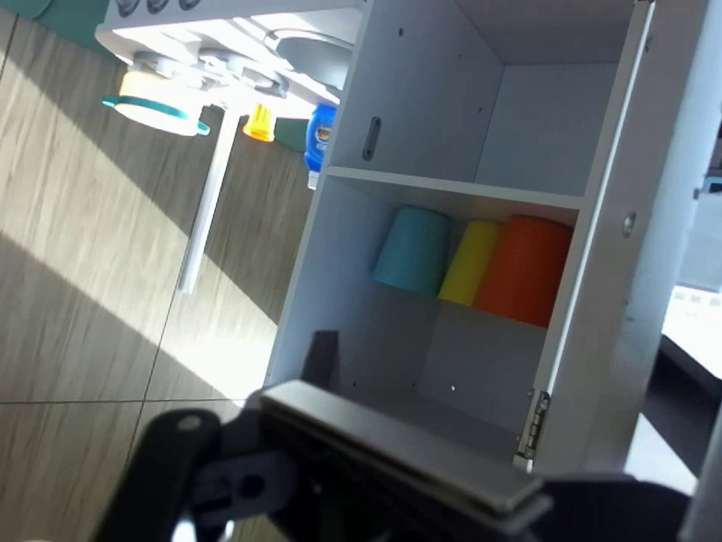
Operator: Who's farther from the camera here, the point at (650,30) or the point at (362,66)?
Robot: The point at (362,66).
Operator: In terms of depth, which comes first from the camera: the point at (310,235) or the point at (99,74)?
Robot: The point at (310,235).
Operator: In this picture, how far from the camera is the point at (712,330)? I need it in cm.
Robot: 211 cm.
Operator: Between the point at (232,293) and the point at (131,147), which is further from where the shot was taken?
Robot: The point at (232,293).
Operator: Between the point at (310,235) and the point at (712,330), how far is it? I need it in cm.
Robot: 217 cm.
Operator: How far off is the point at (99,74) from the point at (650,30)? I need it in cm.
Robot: 230 cm.
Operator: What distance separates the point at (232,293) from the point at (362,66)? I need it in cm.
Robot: 245 cm.
